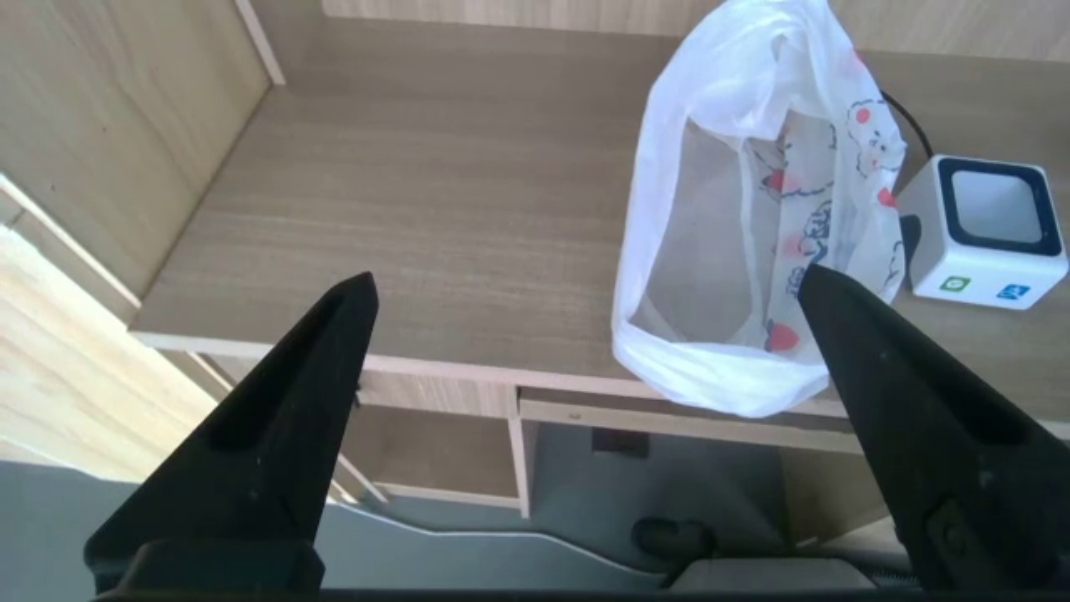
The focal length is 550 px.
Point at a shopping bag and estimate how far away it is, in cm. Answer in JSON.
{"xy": [754, 199], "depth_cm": 51.2}
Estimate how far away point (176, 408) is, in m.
0.618
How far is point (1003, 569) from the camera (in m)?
0.071
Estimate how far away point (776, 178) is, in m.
0.523
